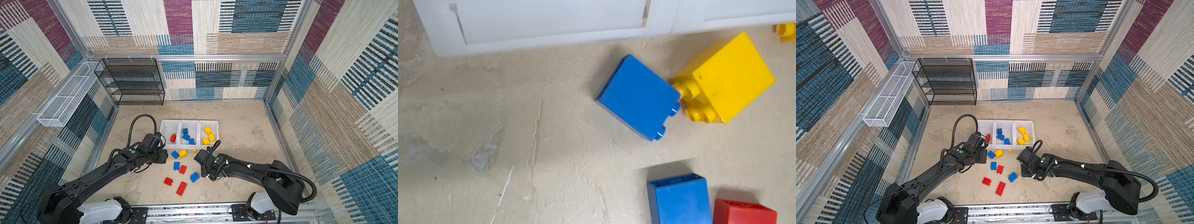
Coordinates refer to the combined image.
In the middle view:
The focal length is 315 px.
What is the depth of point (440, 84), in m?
0.183
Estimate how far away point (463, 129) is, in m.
0.183
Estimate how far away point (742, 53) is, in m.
0.173
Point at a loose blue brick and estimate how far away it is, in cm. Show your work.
Pixel: (682, 213)
Edges: (652, 221), (711, 213)
Apparent size = √((711 − 652)² + (221 − 213)²) = 60 px
True size ≈ 3.5 cm
Depth = focal length × true size ÷ apparent size = 315 × 3.5 ÷ 60 = 18.4 cm
